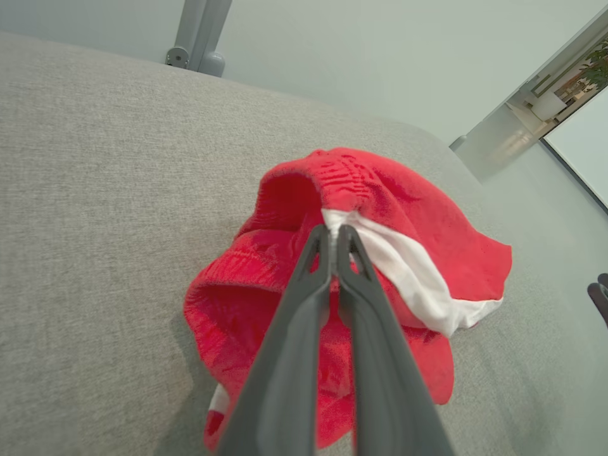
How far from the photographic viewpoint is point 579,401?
31.7 cm

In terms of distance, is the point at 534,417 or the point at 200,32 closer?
the point at 534,417

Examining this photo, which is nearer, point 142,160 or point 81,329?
point 81,329

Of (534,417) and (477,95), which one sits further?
(477,95)

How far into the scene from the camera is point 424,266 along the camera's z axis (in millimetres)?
124

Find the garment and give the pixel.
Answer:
(409, 221)

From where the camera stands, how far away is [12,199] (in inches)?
6.09

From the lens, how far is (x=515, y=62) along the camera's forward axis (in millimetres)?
845

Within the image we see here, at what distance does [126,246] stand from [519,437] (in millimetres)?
326

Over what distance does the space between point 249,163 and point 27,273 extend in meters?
0.154

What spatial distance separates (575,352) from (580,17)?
95.4 cm

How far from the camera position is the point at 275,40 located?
59.2 centimetres

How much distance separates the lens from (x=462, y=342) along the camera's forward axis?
25.8 centimetres

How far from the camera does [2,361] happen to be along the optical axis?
121mm

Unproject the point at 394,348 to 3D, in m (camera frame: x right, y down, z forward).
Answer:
(0.019, 0.025, 0.065)

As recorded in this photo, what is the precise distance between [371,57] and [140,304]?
0.733 m

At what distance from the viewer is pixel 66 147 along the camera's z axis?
0.604 feet

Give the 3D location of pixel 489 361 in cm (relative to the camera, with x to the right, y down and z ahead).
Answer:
(16.8, 12.0, 26.8)
